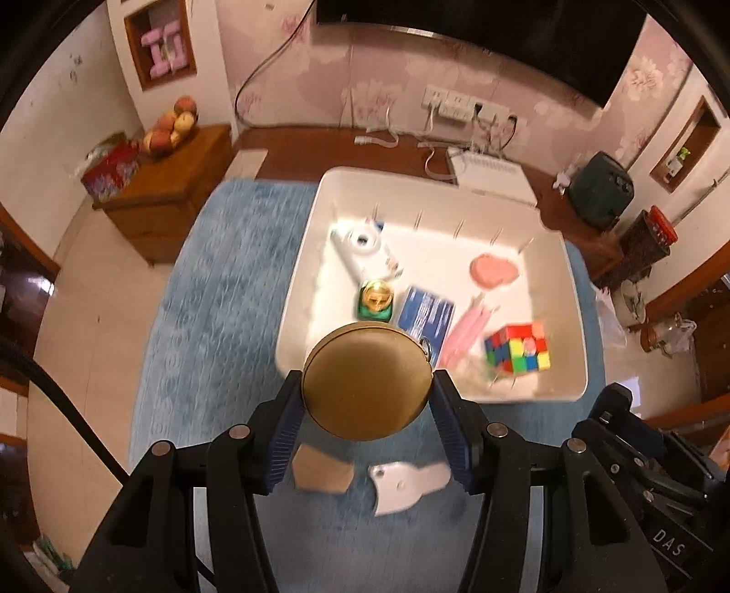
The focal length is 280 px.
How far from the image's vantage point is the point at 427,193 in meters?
0.315

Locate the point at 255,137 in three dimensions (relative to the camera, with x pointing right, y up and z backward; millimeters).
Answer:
(-432, 662, -899)

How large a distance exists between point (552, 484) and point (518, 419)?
0.270 metres

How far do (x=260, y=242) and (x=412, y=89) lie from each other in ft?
2.819

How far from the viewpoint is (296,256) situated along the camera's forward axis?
33.9cm

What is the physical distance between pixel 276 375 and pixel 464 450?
0.246 m

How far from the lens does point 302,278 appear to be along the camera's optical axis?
0.861 ft

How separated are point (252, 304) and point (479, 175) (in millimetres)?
857

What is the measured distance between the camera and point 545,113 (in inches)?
28.51

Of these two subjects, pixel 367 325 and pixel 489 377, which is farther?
pixel 489 377

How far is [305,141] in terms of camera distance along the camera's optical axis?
888 millimetres

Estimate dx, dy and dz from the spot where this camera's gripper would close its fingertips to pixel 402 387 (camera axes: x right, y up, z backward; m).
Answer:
(0.015, 0.003, 0.025)

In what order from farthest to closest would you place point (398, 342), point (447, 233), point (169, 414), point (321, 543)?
point (447, 233) → point (169, 414) → point (321, 543) → point (398, 342)

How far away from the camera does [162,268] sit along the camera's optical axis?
40.16 inches

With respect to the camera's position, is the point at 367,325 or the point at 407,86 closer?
the point at 367,325

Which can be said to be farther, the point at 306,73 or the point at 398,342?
the point at 306,73

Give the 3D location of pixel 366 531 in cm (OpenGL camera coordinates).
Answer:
(0.1, -23.5, -22.0)

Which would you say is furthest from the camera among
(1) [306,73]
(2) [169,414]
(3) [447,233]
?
(1) [306,73]

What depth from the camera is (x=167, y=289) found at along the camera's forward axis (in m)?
0.306

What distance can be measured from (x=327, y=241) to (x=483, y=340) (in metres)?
0.228

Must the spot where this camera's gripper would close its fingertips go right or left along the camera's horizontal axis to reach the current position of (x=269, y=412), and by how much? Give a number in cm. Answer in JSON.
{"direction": "left", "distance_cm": 3.2}

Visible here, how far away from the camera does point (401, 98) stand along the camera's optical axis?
2.651ft

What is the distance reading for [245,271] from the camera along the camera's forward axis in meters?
0.325

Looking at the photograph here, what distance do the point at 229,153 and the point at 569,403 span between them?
3.840 feet

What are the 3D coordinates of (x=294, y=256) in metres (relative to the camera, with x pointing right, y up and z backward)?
(-0.088, 0.060, -0.338)

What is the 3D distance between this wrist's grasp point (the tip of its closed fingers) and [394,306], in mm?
195

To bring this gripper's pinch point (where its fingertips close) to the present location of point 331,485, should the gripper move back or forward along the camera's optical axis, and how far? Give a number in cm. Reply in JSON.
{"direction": "forward", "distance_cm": 9.1}
